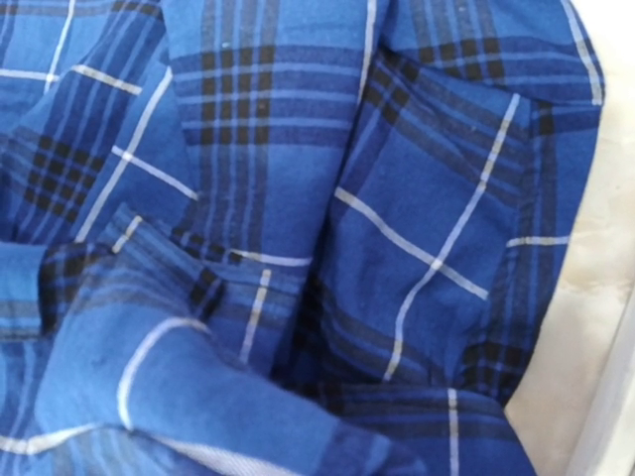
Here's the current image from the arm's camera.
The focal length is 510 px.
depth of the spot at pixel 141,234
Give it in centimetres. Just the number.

21.0

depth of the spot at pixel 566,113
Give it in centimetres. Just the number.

18.9

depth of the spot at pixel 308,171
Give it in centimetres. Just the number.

19.1

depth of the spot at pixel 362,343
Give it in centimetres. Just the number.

19.5

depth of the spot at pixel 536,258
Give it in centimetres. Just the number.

19.2

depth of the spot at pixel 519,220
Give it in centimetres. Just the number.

19.6

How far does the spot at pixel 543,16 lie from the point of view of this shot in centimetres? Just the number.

18.8

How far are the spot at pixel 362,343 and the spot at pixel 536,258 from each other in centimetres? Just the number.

7.7

